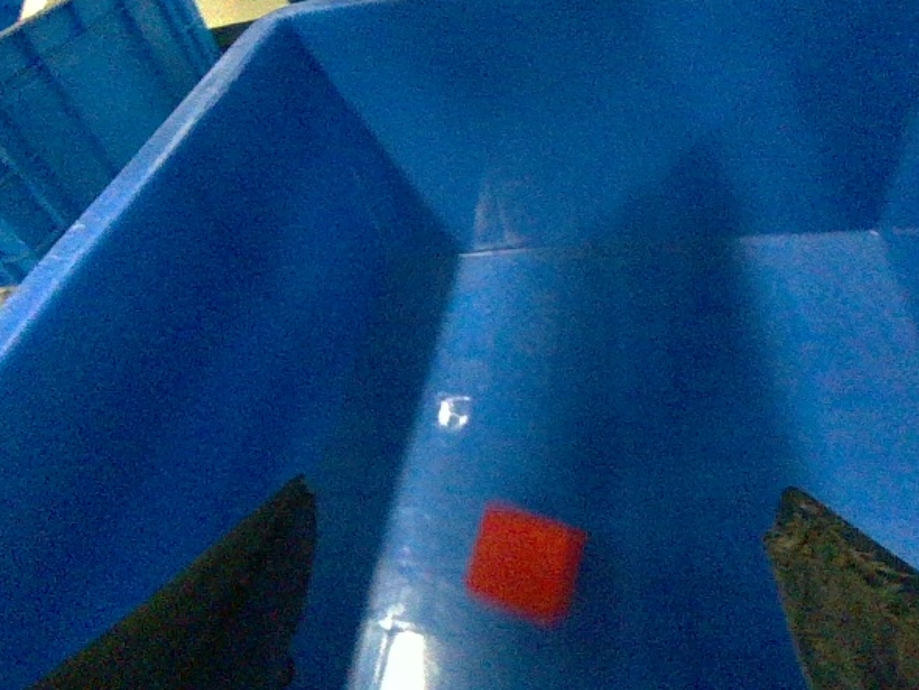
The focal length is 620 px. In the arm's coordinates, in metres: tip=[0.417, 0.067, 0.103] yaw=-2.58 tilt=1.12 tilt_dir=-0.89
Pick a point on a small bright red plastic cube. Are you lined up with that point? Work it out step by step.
Small bright red plastic cube: at (527, 553)
Where the gripper would land, going straight down: (615, 663)
Offset right in the image ≈ -0.032 m
Offset up in the image ≈ 0.040 m
Image right, in the arm's axes = (cos(yaw), sin(yaw)) = (cos(-2.58), sin(-2.58)) = (-0.846, -0.533)
Image up, in the arm's axes = (-sin(yaw), cos(yaw)) = (0.533, -0.846)
Move = offset right × image right + offset up × image up = -0.032 × (-0.846, -0.533) + 0.040 × (0.533, -0.846) = (0.048, -0.017) m
New position = tip + move = (0.417, 0.067) + (0.048, -0.017) = (0.465, 0.050) m
Distance to move = √(0.048² + (-0.017)²) = 0.051 m
Lined up (within 0.02 m)? 0.051 ≥ 0.02, so no
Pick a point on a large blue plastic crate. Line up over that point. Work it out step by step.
Large blue plastic crate: at (637, 226)
Where the gripper would land, going straight down: (615, 663)
Offset right in the image ≈ 0.037 m
Offset up in the image ≈ 0.259 m
Image right, in the arm's axes = (cos(yaw), sin(yaw)) = (cos(-2.58), sin(-2.58)) = (-0.846, -0.533)
Image up, in the arm's axes = (-sin(yaw), cos(yaw)) = (0.533, -0.846)
Move = offset right × image right + offset up × image up = 0.037 × (-0.846, -0.533) + 0.259 × (0.533, -0.846) = (0.107, -0.239) m
New position = tip + move = (0.417, 0.067) + (0.107, -0.239) = (0.524, -0.172) m
Distance to move = √(0.107² + (-0.239)²) = 0.262 m
Already lined up (within 0.02 m)? 0.262 ≥ 0.02, so no
